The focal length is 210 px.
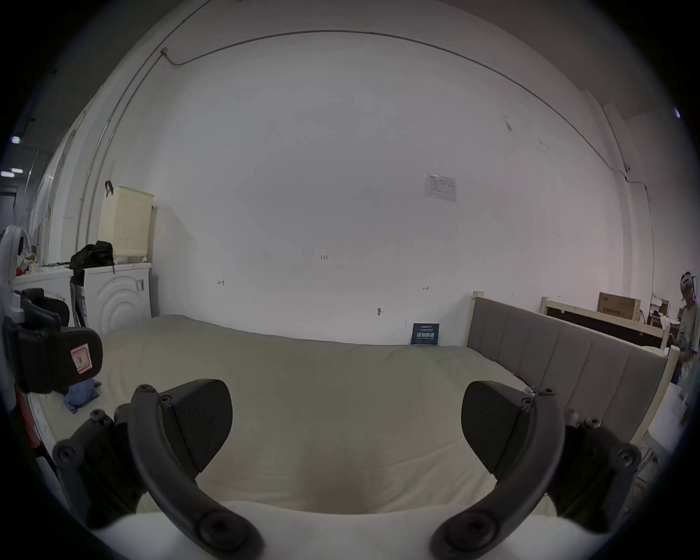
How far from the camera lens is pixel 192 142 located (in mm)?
1007

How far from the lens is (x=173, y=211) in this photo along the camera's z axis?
1062 mm

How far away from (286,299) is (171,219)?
1.055 m

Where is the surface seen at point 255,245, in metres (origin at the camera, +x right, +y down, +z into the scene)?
(-0.544, -0.202, 1.109)

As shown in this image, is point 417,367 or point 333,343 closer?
point 417,367

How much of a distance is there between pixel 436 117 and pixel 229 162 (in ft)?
4.730

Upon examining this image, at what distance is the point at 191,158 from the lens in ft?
3.364

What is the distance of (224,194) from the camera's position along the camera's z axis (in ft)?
3.514

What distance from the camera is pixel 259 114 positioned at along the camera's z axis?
3.338 feet

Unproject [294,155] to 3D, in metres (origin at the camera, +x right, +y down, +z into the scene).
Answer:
(-0.335, -0.747, 1.071)

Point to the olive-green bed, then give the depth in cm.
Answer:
(323, 397), 59.5 cm

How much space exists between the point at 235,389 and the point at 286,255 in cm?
75.9

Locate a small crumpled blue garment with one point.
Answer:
(80, 395)

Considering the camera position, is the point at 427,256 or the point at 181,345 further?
the point at 427,256

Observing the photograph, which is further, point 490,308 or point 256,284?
point 256,284

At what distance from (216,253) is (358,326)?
97.2 cm

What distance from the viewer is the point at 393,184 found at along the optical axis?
1.115m

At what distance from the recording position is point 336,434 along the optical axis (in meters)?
0.435

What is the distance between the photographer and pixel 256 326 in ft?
3.751
